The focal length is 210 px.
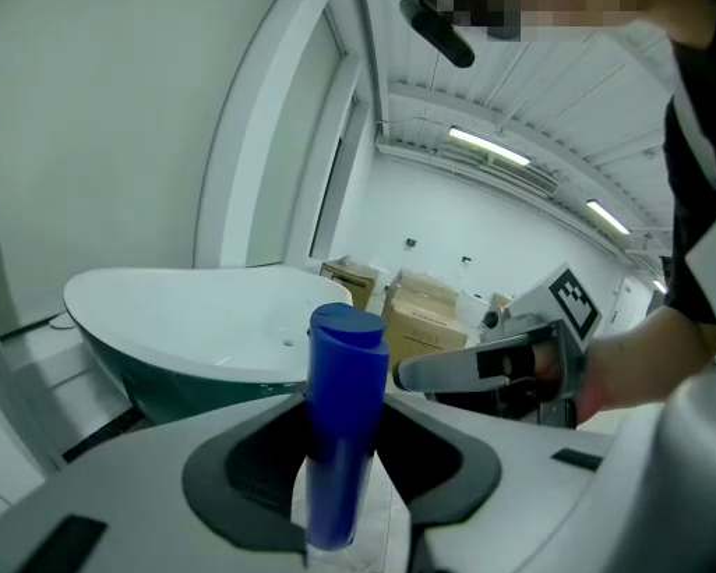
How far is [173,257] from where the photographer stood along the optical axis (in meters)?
0.74

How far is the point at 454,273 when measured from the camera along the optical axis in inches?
155.78

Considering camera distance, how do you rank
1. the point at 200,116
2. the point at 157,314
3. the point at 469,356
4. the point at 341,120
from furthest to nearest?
the point at 341,120 > the point at 200,116 > the point at 157,314 > the point at 469,356

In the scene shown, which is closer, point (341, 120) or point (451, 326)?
point (451, 326)

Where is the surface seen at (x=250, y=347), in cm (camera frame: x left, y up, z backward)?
(58.7, -34.0, -104.3)

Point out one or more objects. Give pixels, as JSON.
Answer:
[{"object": "bottle", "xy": [345, 406]}]

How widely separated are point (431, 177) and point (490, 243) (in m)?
1.67

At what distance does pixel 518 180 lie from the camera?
9.783 ft

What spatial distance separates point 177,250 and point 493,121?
132.39 inches

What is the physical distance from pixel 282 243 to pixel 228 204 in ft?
3.14

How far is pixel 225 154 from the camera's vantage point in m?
0.75

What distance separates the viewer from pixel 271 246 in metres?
1.59

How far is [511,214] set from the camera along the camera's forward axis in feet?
11.67

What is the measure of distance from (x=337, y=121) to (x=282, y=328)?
1.79 m

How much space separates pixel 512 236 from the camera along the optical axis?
364.3 cm

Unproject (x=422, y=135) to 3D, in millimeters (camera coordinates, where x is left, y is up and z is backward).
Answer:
(-1150, 2594, -3167)

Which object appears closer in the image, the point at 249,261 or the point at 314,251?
the point at 249,261

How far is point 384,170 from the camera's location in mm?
3703
